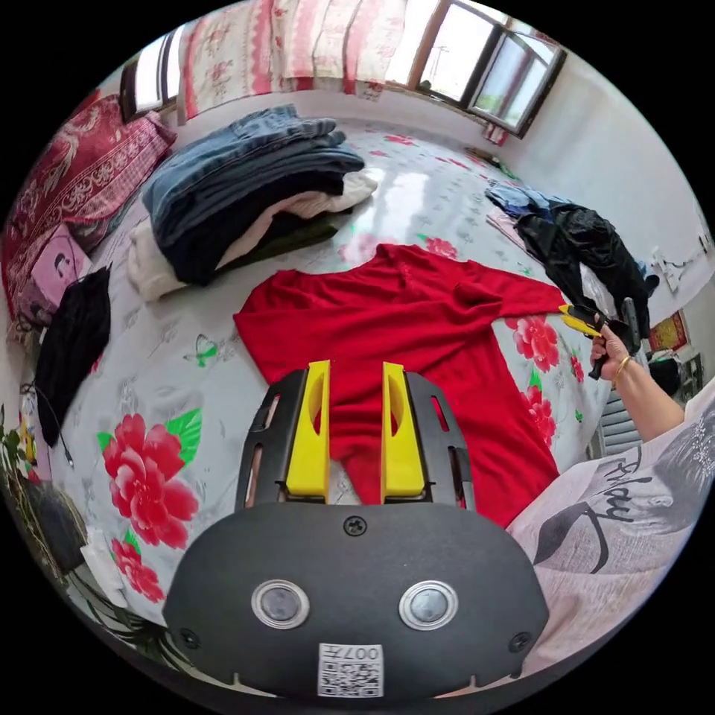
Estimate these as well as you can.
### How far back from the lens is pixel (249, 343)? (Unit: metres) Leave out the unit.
0.27

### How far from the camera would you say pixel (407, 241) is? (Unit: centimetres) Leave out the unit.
41

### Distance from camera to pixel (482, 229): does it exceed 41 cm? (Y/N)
Y

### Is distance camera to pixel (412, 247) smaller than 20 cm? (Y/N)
N

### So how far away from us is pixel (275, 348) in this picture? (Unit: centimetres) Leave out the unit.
27

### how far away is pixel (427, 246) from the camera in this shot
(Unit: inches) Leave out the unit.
17

